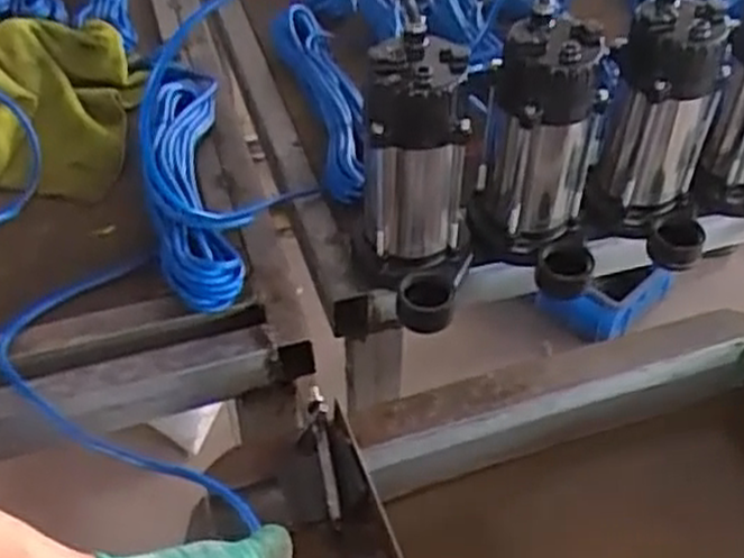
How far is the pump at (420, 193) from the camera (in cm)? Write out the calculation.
Edge pixels: (418, 15), (418, 333)
Actual span ~ 29.3 cm
Apparent span = 333 - 15 = 318 px
Focal length ~ 880 px
Depth = focal length * actual span / apparent span = 880 * 29.3 / 318 = 81.1 cm
